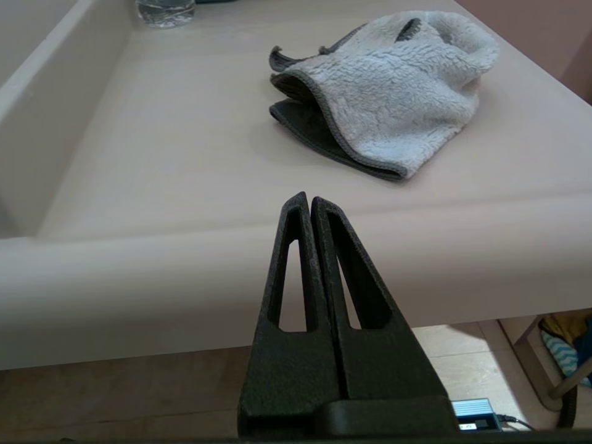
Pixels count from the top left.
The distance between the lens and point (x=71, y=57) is 11 inches.
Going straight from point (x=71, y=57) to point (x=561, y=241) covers 13 inches.
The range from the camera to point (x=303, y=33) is 16 inches.
